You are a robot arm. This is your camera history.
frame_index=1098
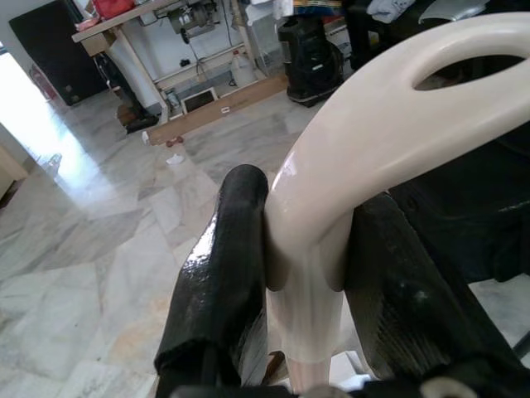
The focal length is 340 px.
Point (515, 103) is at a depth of 69 millimetres.
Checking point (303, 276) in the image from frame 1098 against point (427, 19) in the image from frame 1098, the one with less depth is point (303, 276) in the image from frame 1098.
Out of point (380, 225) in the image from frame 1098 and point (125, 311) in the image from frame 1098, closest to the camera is point (380, 225) in the image from frame 1098.
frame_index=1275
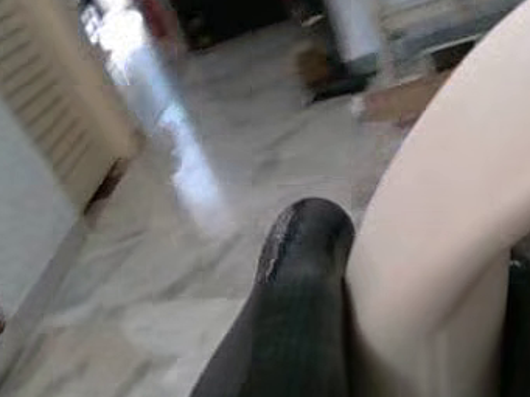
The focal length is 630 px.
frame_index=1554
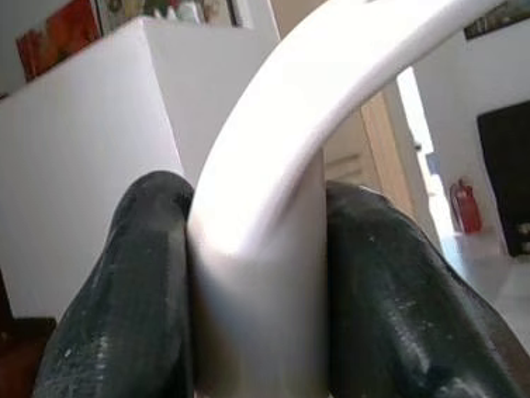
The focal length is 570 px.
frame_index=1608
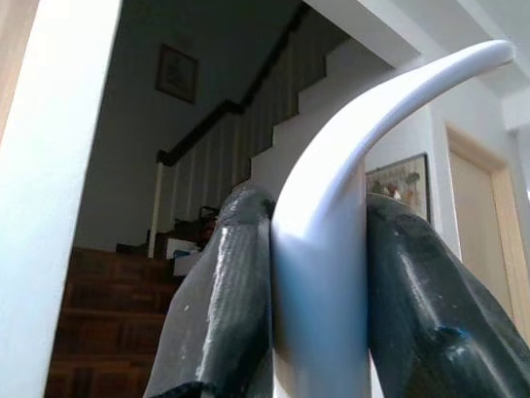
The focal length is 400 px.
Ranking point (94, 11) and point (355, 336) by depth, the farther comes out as point (94, 11).
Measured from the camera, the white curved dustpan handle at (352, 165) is 72 millimetres away.
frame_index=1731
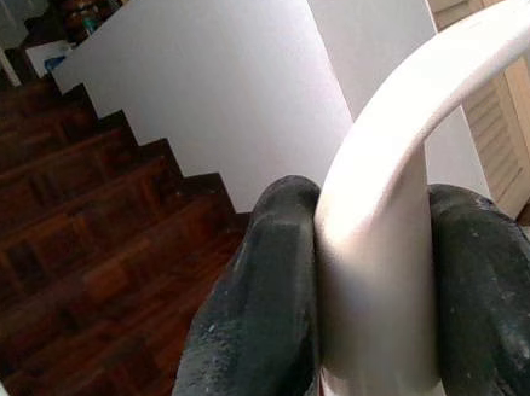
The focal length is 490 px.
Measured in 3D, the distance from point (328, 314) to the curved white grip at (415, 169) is 26 millimetres.
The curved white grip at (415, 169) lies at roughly 69 millimetres from the camera.
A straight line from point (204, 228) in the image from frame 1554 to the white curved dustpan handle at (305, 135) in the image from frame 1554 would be 17 millimetres long.
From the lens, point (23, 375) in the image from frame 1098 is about 1068 millimetres away.
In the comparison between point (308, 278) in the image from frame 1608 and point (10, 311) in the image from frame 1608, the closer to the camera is point (308, 278) in the image from frame 1608.
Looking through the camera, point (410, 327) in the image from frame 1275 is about 63 millimetres away.
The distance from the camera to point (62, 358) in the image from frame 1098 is 1066 millimetres.
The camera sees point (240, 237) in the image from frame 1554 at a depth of 68 millimetres.
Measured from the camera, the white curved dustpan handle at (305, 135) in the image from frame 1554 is 66 millimetres away.
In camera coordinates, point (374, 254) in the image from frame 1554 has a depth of 71 millimetres.
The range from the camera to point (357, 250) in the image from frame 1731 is 71 millimetres.
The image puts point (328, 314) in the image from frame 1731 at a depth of 75 millimetres.
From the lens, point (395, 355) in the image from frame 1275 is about 67 millimetres away.
